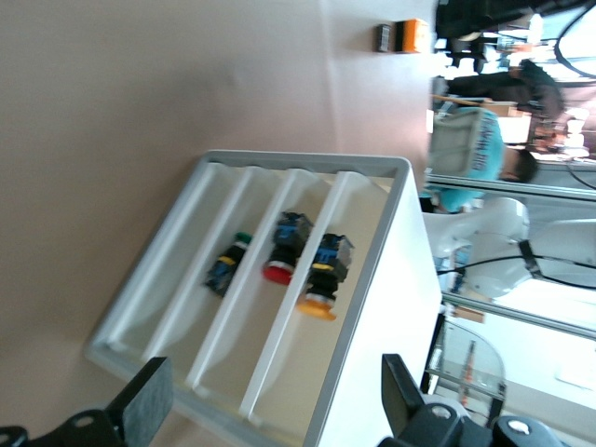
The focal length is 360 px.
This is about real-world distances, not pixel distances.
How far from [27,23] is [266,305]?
33.6 cm

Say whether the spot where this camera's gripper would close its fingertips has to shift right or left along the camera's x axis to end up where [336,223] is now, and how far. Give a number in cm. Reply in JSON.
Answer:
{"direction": "right", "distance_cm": 4.7}

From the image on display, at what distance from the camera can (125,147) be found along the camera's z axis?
39.9 cm

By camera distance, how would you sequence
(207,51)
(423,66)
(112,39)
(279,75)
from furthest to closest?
1. (423,66)
2. (279,75)
3. (207,51)
4. (112,39)

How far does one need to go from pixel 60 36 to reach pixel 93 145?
0.100 m

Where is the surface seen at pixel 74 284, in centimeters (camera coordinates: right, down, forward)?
(-23.9, 6.0, 37.7)

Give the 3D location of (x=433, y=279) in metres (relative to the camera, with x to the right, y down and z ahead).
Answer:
(0.186, 0.073, 0.506)

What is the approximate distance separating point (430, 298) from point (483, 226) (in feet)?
1.465

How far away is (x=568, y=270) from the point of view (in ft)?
2.180

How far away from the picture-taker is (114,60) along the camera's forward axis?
1.222ft

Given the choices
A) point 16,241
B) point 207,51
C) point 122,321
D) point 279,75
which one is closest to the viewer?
point 16,241

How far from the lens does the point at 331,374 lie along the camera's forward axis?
0.283m

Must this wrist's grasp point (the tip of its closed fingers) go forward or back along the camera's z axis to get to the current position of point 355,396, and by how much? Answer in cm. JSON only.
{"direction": "forward", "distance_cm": 14.8}

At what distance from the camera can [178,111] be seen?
1.472 feet

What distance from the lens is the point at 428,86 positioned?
1.310 metres

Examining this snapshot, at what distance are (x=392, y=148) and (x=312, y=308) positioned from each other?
0.870 meters

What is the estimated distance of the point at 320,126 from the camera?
0.735 meters

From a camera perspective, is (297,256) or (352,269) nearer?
(352,269)

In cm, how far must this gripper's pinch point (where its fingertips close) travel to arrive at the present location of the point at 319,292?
18.0

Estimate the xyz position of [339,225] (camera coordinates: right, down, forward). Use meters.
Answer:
(0.040, -0.002, 0.376)

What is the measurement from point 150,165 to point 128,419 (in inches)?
14.37

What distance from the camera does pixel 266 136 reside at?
1.962ft

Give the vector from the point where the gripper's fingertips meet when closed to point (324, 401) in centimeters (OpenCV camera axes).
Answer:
(2.9, 7.2, 11.3)

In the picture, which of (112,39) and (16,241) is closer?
(16,241)

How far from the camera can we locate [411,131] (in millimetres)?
1234

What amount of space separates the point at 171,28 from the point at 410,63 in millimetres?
889

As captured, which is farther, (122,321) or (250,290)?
(122,321)
